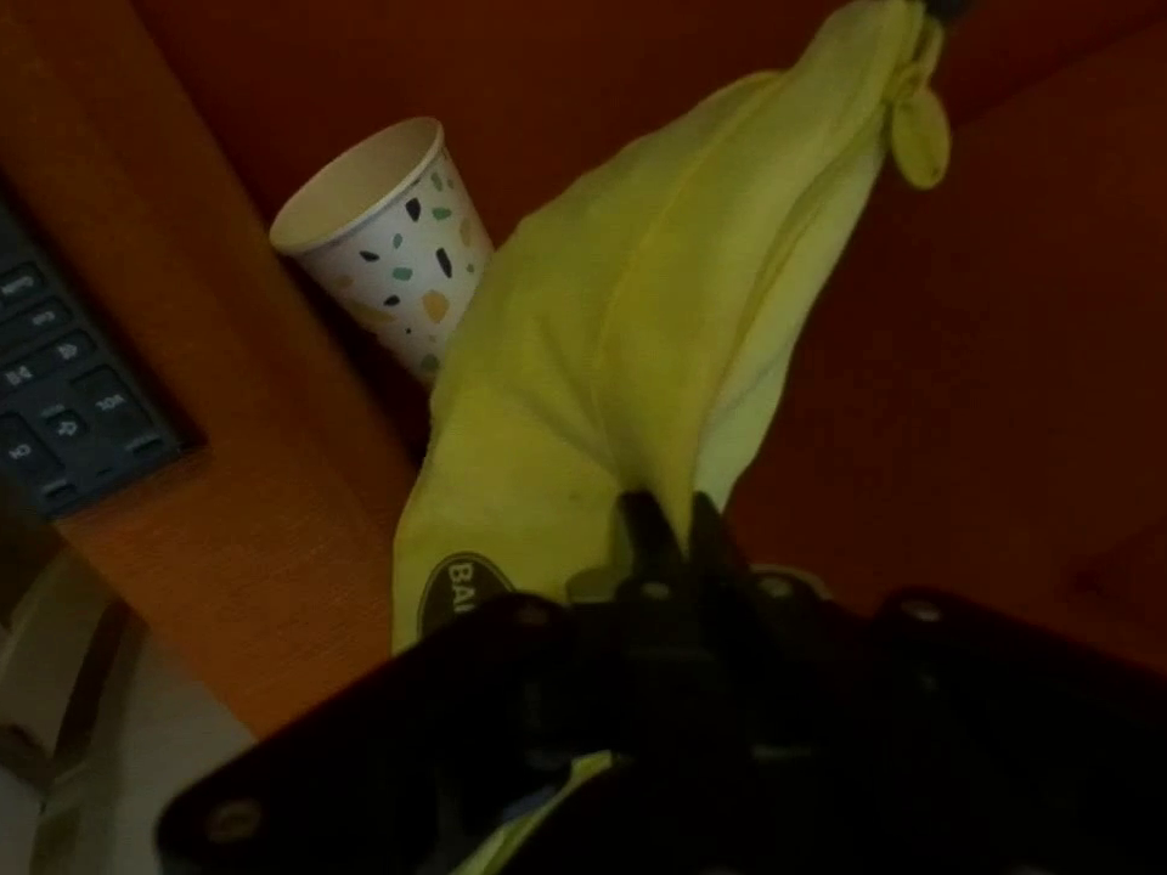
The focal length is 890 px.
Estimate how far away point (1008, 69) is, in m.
0.49
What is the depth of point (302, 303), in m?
0.36
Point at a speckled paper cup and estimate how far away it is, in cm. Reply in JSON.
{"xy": [376, 226], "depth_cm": 35.4}
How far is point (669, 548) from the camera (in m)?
0.14
